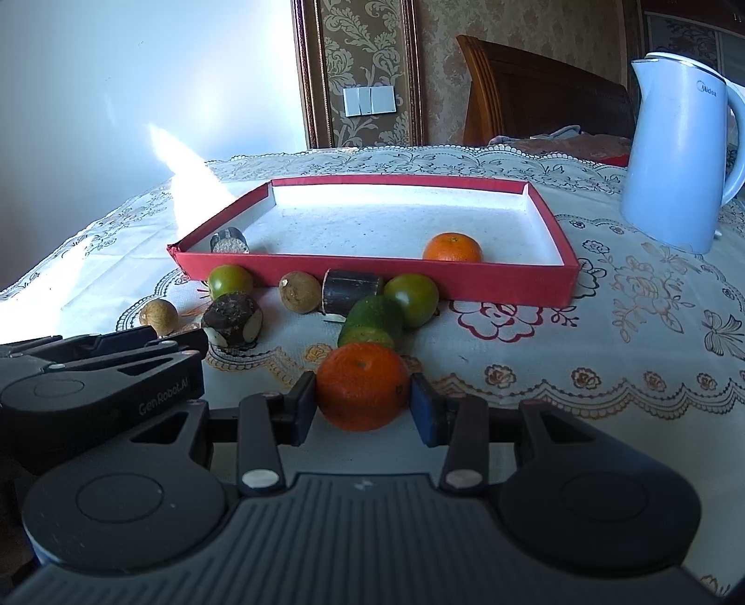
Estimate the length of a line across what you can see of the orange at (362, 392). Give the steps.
Actual span ≈ 3.6 cm
Edge pixels: (362, 342), (362, 431)
Span in pixels = 431 - 342 = 89 px
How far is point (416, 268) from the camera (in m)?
0.215
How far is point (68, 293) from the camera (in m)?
0.291
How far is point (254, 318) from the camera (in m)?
0.211
